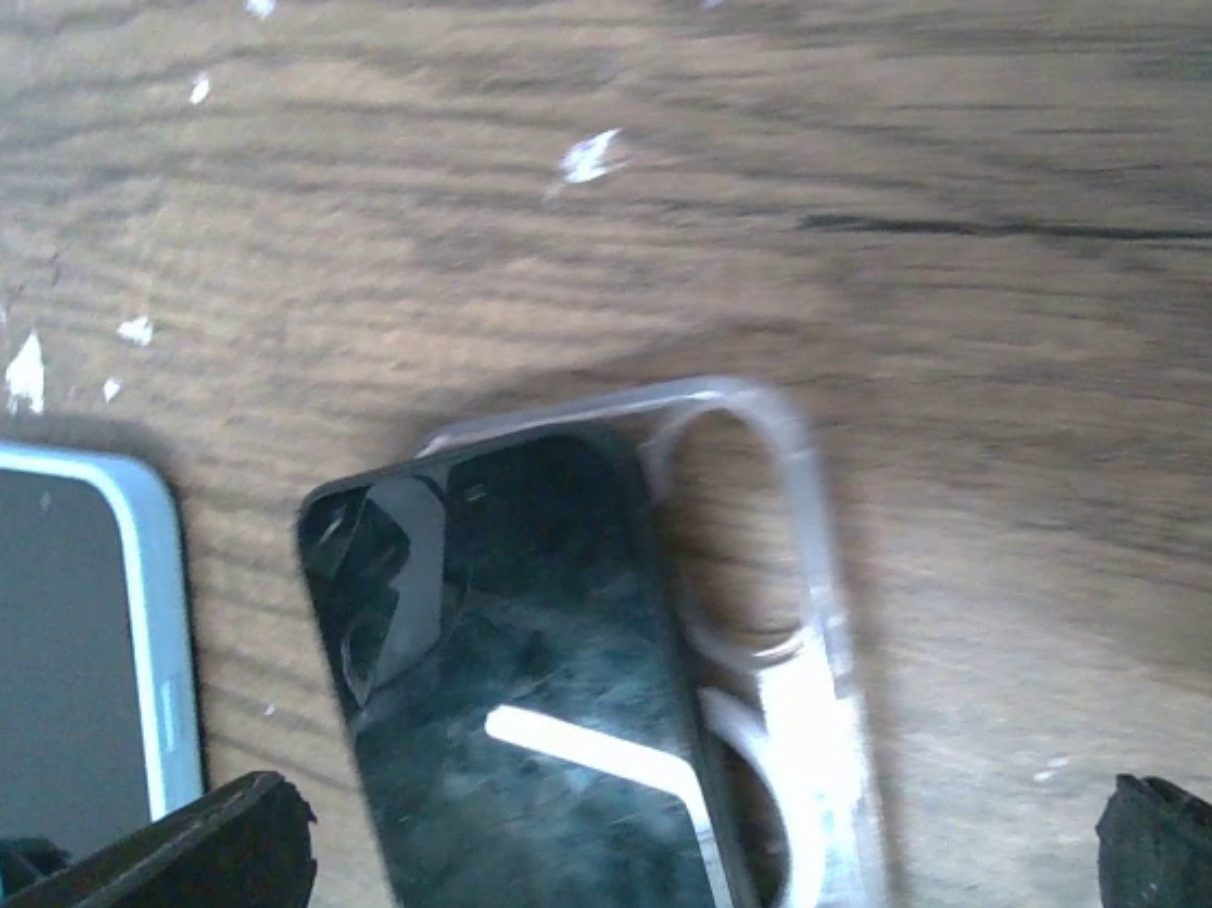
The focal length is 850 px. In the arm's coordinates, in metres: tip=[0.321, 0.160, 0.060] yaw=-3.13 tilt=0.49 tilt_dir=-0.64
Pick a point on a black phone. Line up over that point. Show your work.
Black phone: at (552, 815)
Where the gripper would land: (815, 694)
Error right in the image ≈ -0.037 m
Error up in the image ≈ -0.019 m
Image right, in the arm's axes = (cos(yaw), sin(yaw)) = (cos(-3.13), sin(-3.13)) = (-1.000, -0.012)
Image up, in the arm's axes = (-sin(yaw), cos(yaw)) = (0.012, -1.000)
Move = error right * image right + error up * image up = -0.037 * (-1.000, -0.012) + (-0.019) * (0.012, -1.000) = (0.037, 0.019) m
Target = tip + move = (0.321, 0.160) + (0.037, 0.019) = (0.358, 0.179) m
Length of the move = sqrt(0.037^2 + 0.019^2) = 0.042 m
Lined up to begin with (within 0.02 m)? 0.042 >= 0.02, so no
